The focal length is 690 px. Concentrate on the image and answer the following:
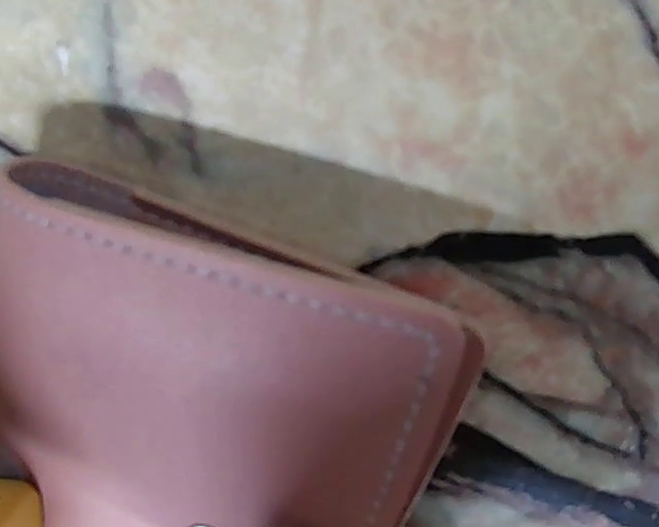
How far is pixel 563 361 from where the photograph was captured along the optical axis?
97 mm

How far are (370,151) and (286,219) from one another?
1.6 cm

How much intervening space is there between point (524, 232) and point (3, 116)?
3.41 inches

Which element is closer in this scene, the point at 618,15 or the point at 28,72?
the point at 618,15

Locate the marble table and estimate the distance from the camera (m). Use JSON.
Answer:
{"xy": [419, 2], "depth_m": 0.086}

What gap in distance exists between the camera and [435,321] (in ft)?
0.271

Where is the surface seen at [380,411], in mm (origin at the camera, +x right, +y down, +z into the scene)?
(7, 19, 85)

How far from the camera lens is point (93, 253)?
9.1cm

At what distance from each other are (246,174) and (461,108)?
33 mm

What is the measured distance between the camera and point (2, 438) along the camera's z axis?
4.43 inches

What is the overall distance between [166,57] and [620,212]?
0.069 metres

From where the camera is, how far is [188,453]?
95 millimetres

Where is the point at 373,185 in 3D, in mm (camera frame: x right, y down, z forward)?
(6, -11, 96)

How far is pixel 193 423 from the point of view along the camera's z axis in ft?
0.306

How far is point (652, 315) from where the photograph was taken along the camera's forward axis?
0.299 ft

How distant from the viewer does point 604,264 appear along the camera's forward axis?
0.091 m
